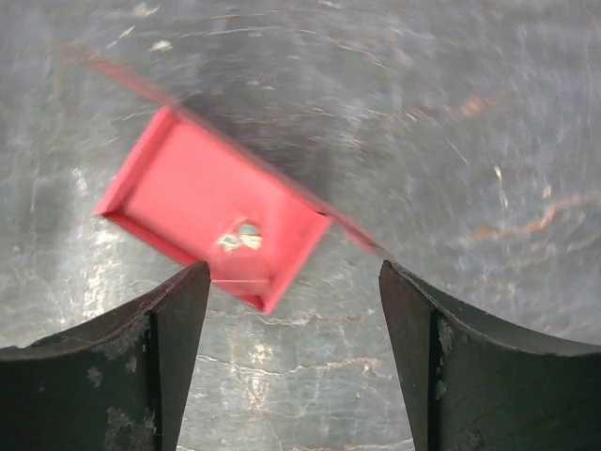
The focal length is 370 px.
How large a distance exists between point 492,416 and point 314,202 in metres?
0.211

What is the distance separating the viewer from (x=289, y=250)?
266mm

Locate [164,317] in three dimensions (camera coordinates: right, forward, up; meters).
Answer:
(-0.036, 0.099, -0.025)

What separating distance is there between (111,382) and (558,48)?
1.211 ft

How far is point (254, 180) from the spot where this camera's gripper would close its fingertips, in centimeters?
12.4

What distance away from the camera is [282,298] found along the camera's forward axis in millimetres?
272

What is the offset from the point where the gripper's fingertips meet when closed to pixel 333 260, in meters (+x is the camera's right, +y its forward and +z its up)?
(0.028, 0.126, -0.008)

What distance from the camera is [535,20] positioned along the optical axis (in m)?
0.284

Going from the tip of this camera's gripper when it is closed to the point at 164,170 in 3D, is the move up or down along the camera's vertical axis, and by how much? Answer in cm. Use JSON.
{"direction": "up", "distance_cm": 5.6}

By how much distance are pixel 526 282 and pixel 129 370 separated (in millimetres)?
319

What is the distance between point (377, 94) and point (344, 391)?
22.8cm

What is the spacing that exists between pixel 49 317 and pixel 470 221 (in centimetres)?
31.7

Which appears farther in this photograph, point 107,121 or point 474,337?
point 107,121

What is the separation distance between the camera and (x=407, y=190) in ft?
0.918

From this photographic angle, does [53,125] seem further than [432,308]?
Yes

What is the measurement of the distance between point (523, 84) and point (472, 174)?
8.2 centimetres

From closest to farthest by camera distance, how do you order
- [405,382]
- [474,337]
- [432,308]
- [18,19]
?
[474,337] < [432,308] < [405,382] < [18,19]

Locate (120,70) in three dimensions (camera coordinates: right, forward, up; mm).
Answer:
(-118, 241, 103)

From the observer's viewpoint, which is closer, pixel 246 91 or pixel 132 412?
pixel 132 412

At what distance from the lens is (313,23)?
25.8 centimetres

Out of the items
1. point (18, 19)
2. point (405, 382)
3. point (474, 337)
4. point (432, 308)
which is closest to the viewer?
point (474, 337)

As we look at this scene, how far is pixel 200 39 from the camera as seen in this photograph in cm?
24.7

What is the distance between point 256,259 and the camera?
0.264 m

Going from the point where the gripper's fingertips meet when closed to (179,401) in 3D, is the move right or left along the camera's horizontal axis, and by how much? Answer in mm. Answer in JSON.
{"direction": "left", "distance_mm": 34}

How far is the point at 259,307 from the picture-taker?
0.257 m

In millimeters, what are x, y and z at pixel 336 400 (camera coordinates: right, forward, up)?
(30, 286, -137)

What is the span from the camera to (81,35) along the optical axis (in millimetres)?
236
